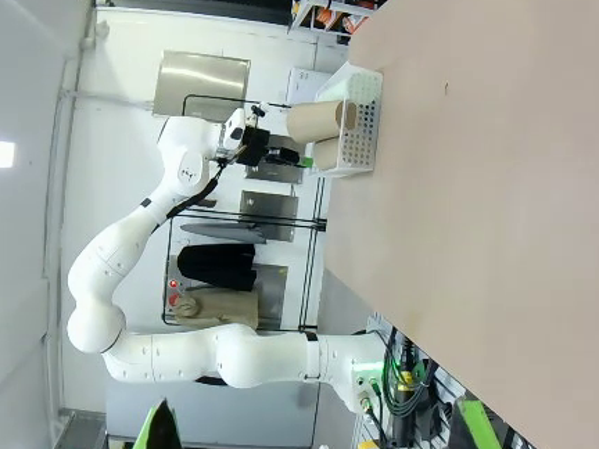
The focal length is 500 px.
Prompt: If you stretched a string from pixel (477, 208) straight to pixel (147, 157), how long would it be, in feet?
Response: 13

Prompt: Compared with pixel (477, 208), is pixel (119, 38) closer to the camera?
Response: no

Prompt: Is pixel (365, 320) or pixel (183, 33) the nearer one?
Response: pixel (365, 320)

Prompt: How much distance separates the camera from pixel (144, 83), in feet?
Response: 13

Prompt: Pixel (183, 33) is how far from pixel (203, 93), in feet?
Response: 2

